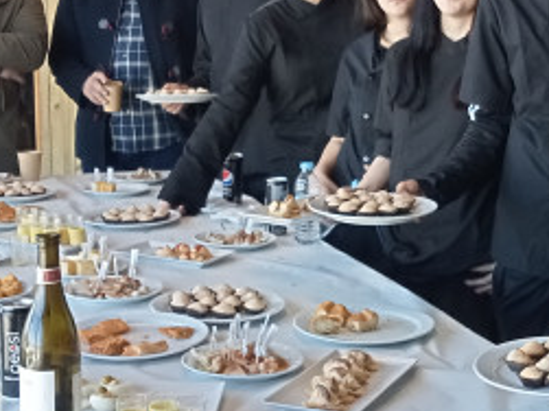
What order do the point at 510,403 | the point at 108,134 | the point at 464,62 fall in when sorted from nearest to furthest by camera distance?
the point at 510,403 < the point at 464,62 < the point at 108,134

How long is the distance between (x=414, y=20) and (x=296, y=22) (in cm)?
65

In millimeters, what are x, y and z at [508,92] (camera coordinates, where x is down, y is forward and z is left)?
(-276, 2572, -573)

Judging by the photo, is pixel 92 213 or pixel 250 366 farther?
pixel 92 213

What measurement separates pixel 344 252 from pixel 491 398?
3.74 ft

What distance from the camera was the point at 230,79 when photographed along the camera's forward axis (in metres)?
3.34

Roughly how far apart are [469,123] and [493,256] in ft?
1.16

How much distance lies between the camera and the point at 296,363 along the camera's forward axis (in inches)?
73.6

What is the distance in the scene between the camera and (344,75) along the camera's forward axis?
327 cm

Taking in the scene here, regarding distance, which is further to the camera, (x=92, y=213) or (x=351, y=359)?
(x=92, y=213)

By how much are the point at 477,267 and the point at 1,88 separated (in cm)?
226

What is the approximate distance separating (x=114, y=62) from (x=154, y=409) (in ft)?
9.47

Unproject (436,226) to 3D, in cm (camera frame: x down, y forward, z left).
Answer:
(5, 274, -42)

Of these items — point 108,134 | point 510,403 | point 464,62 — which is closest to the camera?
point 510,403

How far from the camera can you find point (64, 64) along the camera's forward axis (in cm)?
435

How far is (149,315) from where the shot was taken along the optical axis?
218 centimetres

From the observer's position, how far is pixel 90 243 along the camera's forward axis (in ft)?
8.67

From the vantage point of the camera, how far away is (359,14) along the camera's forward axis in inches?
126

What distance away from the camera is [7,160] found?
4319 millimetres

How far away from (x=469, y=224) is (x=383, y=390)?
1.05m

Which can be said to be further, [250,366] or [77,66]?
[77,66]

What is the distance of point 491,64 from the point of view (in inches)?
101

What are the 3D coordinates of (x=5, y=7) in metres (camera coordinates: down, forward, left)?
(-0.76, 4.14, 1.03)
